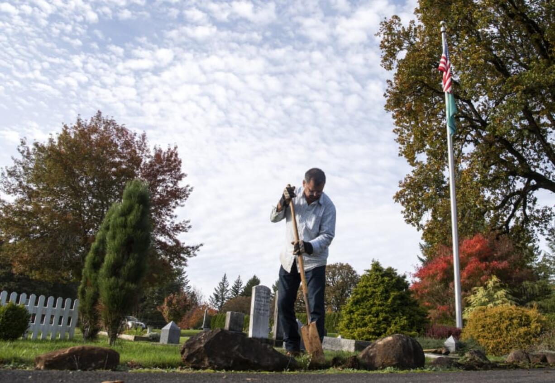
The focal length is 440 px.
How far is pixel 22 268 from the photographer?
57.0ft

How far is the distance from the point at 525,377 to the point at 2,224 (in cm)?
1779

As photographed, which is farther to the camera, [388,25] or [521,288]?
[521,288]

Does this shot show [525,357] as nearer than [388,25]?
Yes

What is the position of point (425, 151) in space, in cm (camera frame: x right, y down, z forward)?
(550, -150, 1648)

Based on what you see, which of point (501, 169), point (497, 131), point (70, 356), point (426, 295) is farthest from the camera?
point (426, 295)

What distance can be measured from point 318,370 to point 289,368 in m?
0.30

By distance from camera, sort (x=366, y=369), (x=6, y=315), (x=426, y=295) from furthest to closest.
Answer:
(x=426, y=295), (x=6, y=315), (x=366, y=369)

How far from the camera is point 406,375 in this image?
4207 mm

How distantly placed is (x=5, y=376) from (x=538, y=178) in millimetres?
16942

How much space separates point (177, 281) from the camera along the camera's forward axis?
53.3 metres

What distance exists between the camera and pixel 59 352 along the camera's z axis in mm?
3738

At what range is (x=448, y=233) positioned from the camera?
1581cm

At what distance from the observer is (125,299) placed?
7762mm

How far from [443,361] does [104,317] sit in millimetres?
5502

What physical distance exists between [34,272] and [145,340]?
24.1 ft

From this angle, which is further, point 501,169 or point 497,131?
point 501,169

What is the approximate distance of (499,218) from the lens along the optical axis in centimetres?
1730

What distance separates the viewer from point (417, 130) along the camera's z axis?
16.2 metres

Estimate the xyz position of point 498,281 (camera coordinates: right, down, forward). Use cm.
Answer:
(1140, 466, 2288)

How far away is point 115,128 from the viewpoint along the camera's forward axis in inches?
777

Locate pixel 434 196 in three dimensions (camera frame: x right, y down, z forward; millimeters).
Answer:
(5667, 196, 15992)

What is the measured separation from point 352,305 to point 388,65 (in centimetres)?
934
